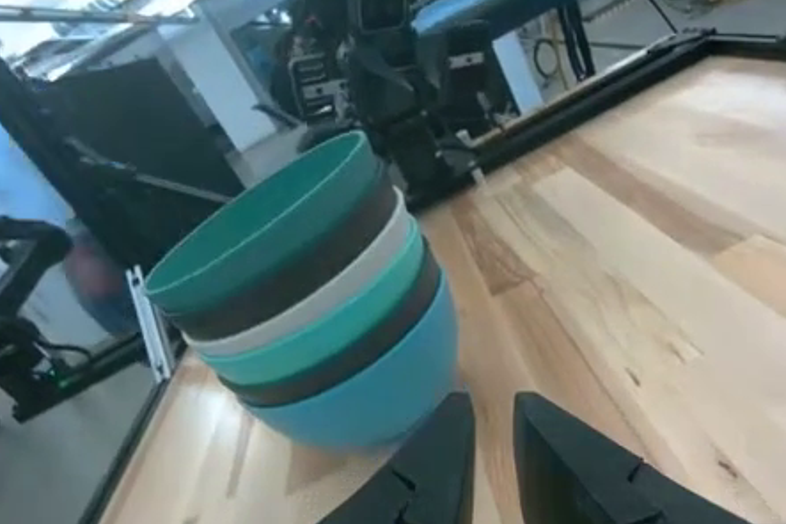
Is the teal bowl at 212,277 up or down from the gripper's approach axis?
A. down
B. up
A
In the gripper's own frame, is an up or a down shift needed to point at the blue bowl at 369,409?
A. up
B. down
B
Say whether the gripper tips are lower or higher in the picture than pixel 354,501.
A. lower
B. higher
B
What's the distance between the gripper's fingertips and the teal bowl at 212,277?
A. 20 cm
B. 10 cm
A
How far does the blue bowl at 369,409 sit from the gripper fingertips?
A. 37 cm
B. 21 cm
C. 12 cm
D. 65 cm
B
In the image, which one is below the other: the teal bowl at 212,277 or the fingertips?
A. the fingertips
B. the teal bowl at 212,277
A
